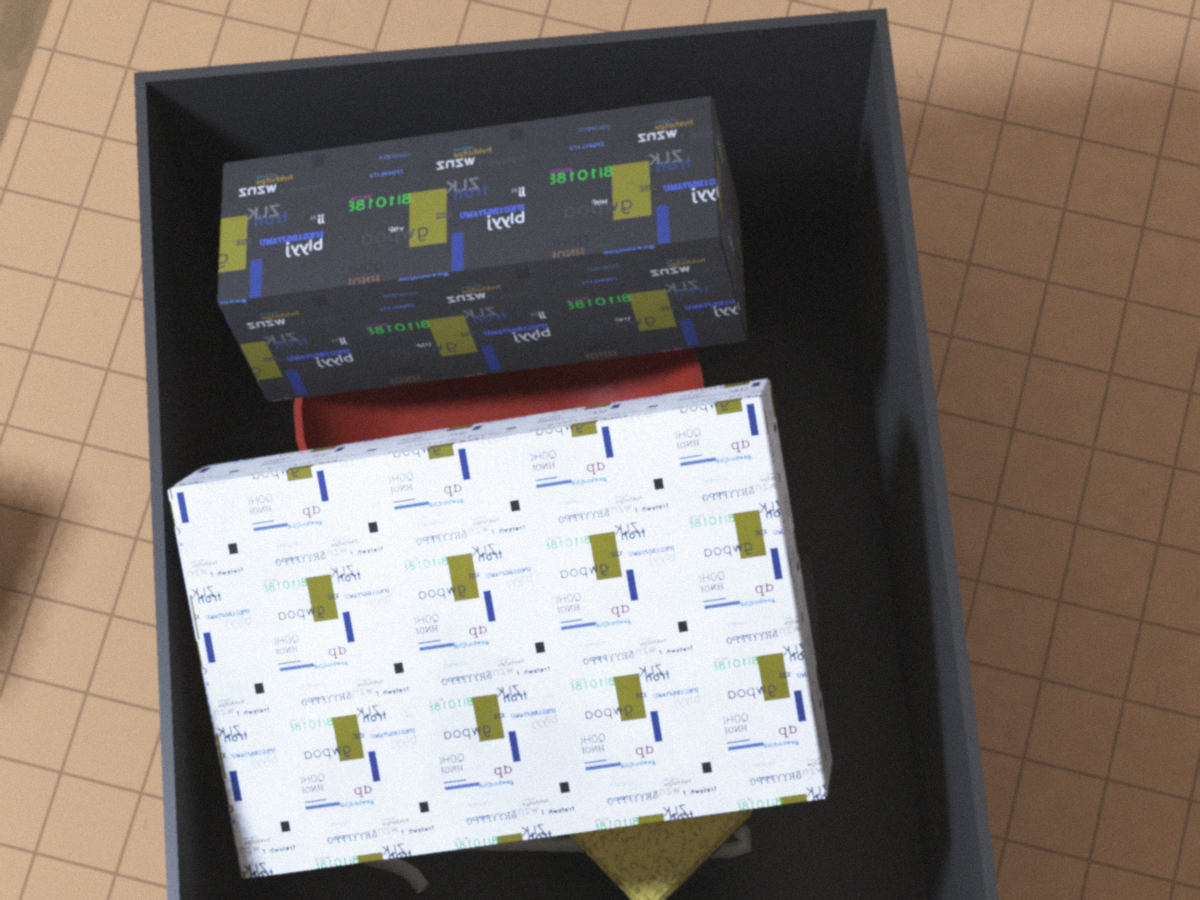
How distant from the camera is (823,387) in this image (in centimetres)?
144.5

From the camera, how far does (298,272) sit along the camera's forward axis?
1.23 meters

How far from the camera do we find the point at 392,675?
3.921 feet

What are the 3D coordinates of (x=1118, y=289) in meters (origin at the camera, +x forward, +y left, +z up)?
(1.463, -0.238, 0.074)

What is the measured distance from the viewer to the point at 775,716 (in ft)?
3.88

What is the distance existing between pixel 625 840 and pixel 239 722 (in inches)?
6.88

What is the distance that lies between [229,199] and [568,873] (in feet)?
1.10

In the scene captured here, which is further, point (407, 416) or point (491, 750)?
point (407, 416)

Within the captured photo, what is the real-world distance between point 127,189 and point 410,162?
0.936 ft

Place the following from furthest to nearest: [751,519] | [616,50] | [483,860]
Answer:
[483,860], [616,50], [751,519]

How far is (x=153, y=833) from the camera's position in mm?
1390

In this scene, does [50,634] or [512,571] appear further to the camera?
[50,634]

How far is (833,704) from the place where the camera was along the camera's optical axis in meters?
1.40

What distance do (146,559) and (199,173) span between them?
189 mm

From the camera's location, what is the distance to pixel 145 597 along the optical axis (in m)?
1.43

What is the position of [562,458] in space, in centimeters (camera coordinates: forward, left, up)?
(117.6, 1.4, -0.3)

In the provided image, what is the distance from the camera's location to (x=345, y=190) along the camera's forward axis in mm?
1244

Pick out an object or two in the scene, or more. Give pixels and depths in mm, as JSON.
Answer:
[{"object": "box", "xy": [483, 250], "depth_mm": 1217}]
